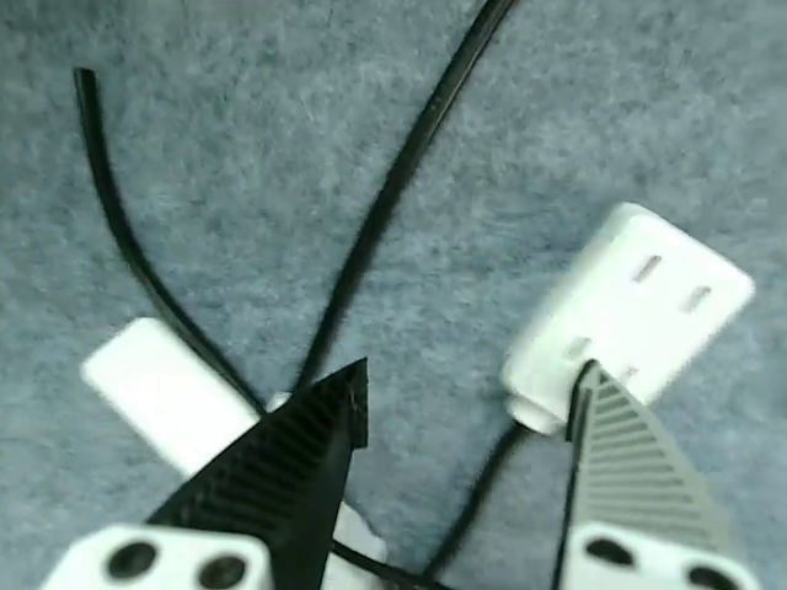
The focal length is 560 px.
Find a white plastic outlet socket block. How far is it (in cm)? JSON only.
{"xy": [633, 309], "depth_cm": 12.4}
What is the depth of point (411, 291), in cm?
13.6
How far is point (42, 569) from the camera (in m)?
0.187
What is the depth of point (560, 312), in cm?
12.7
